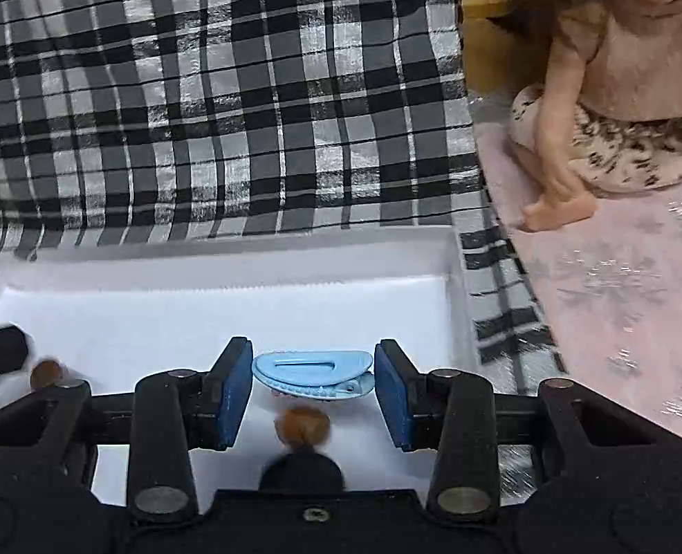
[request] Find the depth of the long-haired doll at pixel <644, 19>.
[reply] Around 227 mm.
[request] distance camera the point at <430, 106>
[reply] Around 295 mm.
[request] Distance from the long-haired doll at pixel <644, 19> to the point at <429, 15>?
[reply] Around 130 mm.
[request] Depth reading at the point at <364, 431>?
[reply] Around 206 mm.
[request] Camera distance of the point at <311, 151>?
[reply] Around 324 mm.
